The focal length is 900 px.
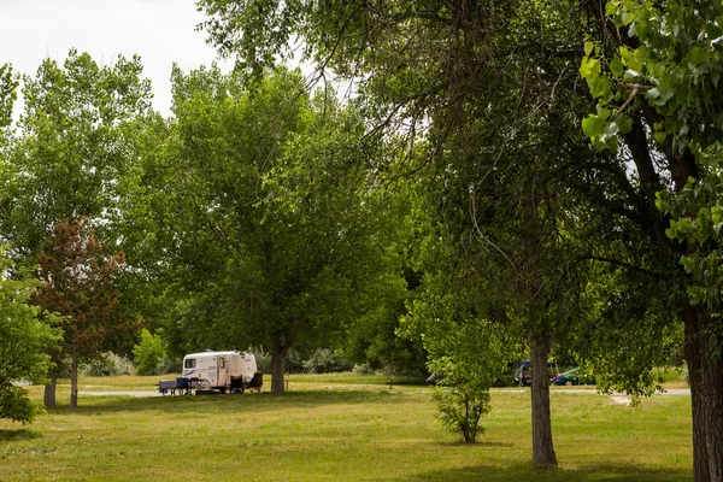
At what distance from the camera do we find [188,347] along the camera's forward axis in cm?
5672

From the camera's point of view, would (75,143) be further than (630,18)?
Yes

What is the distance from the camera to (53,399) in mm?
37750

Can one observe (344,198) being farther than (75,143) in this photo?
No

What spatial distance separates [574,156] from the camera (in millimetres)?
10703

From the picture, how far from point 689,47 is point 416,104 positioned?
273 inches

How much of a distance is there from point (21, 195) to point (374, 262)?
51.5ft

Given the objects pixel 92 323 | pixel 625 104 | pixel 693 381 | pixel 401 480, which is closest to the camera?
pixel 625 104

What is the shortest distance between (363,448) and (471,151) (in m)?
11.2

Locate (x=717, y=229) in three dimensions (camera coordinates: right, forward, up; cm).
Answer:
(177, 446, 6)

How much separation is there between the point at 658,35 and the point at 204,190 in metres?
36.8

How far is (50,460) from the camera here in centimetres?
1788

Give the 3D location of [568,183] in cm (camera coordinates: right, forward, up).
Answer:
(249, 1084, 69)

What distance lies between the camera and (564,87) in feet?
34.6

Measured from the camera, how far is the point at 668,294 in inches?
404

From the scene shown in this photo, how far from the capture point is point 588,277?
1223 cm

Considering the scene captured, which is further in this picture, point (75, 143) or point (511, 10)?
point (75, 143)

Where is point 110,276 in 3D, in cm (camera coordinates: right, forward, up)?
(-1012, 3616, -143)

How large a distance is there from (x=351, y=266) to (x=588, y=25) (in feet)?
106

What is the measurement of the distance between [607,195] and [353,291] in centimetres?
2997

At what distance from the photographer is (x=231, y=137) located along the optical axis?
39.8 metres

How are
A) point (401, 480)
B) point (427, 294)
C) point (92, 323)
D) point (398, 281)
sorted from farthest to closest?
point (398, 281) → point (92, 323) → point (427, 294) → point (401, 480)

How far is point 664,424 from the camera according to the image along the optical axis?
83.5 ft
